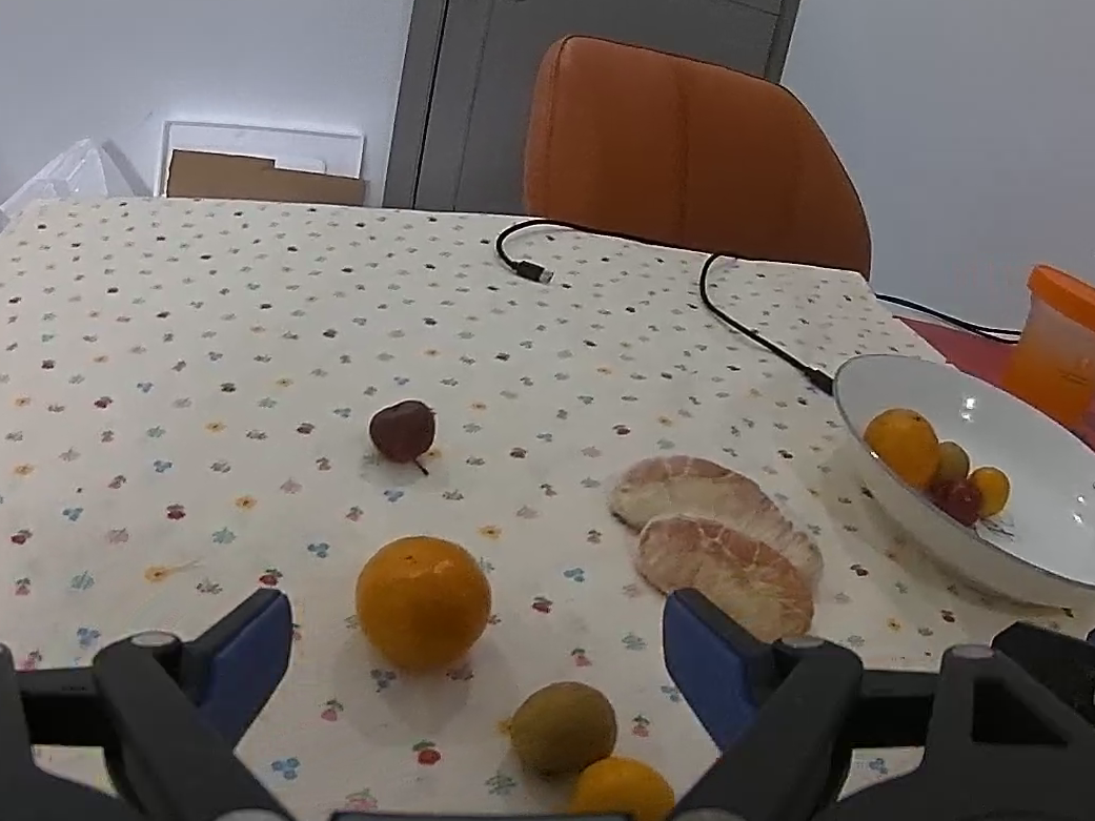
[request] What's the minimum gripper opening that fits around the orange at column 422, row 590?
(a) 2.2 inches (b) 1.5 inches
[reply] (b)
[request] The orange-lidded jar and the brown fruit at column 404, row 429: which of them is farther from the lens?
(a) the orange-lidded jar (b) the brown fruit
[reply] (a)
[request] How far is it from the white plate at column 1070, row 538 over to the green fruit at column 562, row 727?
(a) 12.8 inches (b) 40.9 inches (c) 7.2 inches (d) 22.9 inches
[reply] (a)
